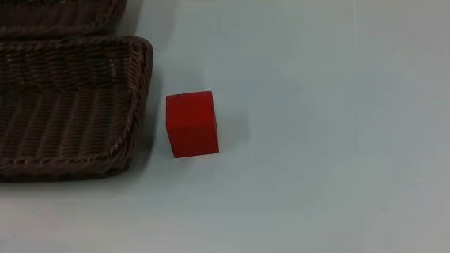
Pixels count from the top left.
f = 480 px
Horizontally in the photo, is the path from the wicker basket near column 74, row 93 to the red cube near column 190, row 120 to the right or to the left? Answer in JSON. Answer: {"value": "right"}
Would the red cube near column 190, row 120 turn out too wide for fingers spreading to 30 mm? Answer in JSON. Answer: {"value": true}
